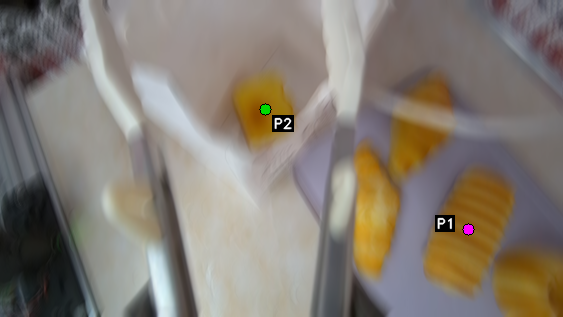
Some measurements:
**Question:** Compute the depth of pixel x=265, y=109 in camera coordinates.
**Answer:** About 359 millimetres from the camera.

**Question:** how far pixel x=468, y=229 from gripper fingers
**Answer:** 351 millimetres, roughly.

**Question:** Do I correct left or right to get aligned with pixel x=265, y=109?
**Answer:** Hmm, right.

